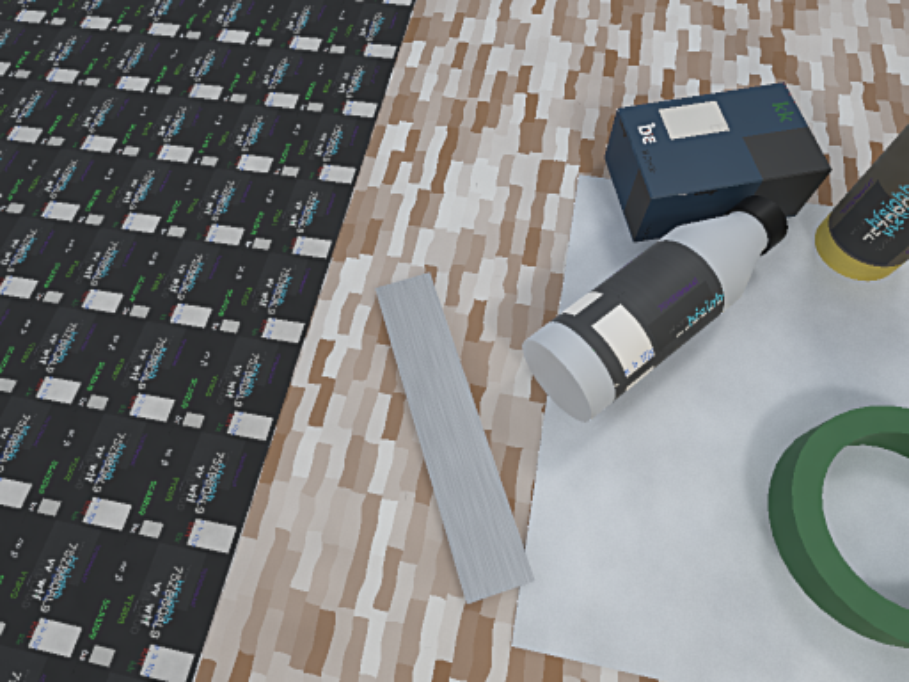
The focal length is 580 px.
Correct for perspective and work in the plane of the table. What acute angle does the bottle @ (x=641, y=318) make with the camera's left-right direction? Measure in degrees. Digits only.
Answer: 38
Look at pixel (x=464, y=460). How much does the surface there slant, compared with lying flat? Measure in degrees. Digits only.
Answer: 0
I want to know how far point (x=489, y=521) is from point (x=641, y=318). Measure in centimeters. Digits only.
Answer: 11.9
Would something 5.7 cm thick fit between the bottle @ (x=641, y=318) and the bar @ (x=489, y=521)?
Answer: No
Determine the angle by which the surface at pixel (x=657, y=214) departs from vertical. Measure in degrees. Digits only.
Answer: 0
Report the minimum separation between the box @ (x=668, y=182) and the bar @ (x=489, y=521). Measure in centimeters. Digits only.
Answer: 11.8
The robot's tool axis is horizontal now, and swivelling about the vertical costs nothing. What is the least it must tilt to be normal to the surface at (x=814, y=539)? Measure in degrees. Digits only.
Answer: 89
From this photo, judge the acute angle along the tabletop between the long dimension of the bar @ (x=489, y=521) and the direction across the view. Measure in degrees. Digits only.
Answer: 73
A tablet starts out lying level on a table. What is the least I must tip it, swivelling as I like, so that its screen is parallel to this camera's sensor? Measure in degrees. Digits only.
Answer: 24
